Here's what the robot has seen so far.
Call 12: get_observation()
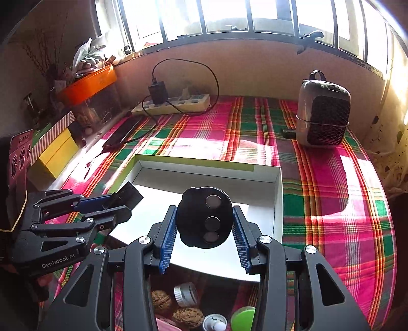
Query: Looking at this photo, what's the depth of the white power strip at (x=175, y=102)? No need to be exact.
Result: around 441mm
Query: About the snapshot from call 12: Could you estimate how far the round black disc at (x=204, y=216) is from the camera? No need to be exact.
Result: around 107mm
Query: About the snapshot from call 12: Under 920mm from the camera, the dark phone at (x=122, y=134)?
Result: yep
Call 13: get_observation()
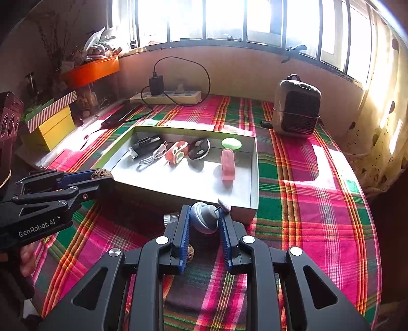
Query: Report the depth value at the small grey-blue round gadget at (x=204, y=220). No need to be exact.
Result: around 108mm
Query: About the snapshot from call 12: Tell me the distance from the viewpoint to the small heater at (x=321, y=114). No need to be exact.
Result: around 199mm
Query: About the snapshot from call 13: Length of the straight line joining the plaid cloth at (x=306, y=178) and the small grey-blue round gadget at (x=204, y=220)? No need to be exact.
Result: around 225mm
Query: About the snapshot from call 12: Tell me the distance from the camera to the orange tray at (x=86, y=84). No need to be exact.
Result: around 348mm
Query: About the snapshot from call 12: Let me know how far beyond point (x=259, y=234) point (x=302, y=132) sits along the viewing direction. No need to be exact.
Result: around 156mm
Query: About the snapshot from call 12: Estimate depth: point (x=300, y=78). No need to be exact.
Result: around 353mm
